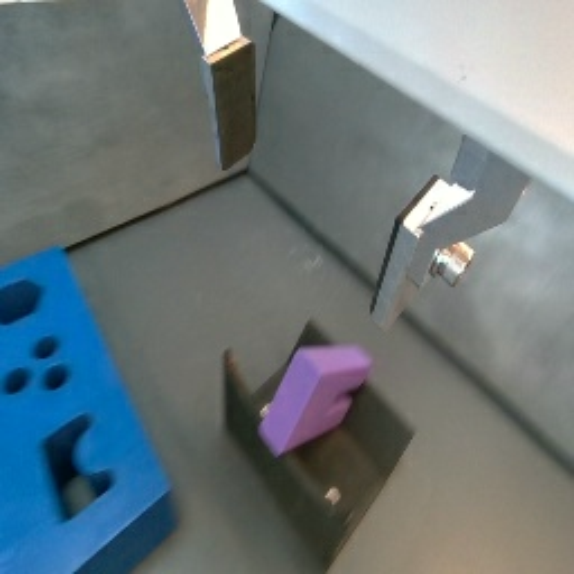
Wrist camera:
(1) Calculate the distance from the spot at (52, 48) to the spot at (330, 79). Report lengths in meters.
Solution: 0.35 m
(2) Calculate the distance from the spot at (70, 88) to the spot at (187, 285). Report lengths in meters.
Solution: 0.22 m
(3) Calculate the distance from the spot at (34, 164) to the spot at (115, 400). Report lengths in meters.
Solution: 0.26 m
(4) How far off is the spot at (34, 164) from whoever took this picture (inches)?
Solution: 15 in
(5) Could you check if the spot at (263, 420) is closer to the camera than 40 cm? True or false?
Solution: true
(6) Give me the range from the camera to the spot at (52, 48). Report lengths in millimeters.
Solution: 401 mm
